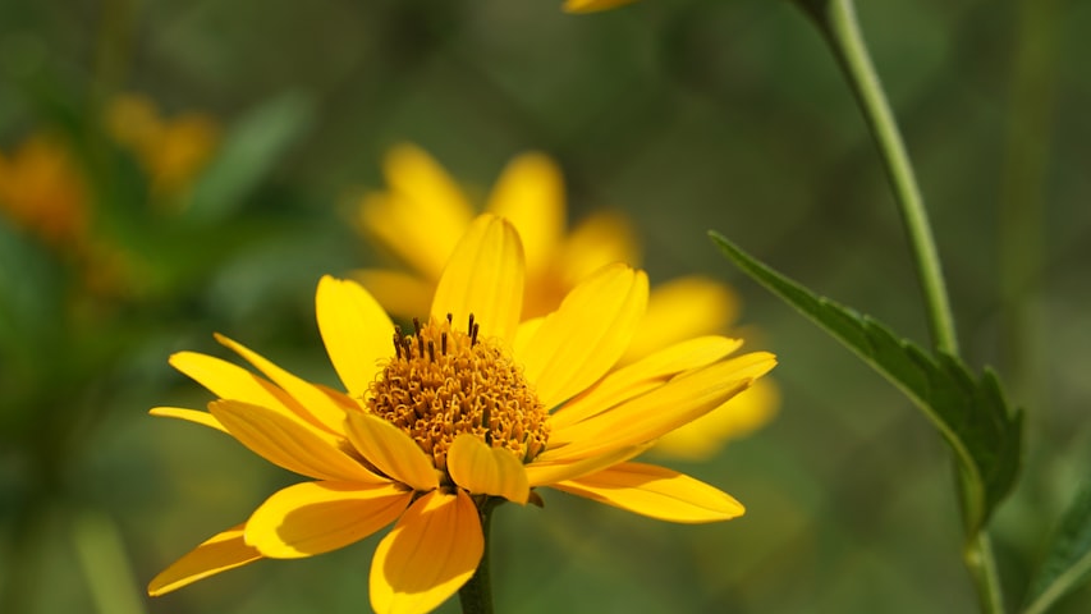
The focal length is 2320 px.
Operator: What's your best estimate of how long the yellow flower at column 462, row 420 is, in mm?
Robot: About 70 mm.
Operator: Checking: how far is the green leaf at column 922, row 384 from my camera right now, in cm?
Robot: About 23.3 cm.
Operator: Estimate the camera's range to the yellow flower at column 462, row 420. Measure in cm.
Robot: About 25.6 cm.
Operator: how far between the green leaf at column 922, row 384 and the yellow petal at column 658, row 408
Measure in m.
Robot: About 0.027 m.
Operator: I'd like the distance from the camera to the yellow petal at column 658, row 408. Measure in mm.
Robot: About 233 mm.
